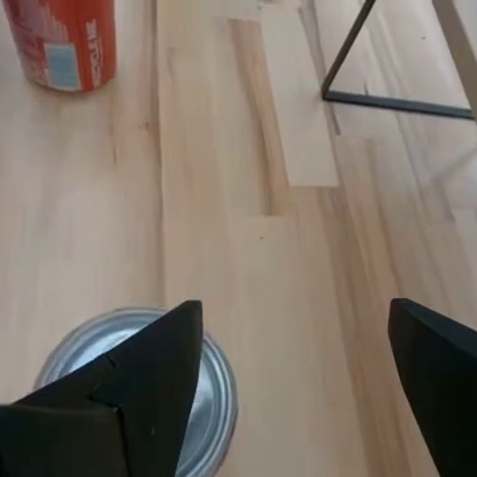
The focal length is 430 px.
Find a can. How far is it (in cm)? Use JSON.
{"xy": [61, 28], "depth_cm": 25.4}
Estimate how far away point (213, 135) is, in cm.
32.3
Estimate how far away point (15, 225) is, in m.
0.26
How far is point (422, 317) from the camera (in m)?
0.09
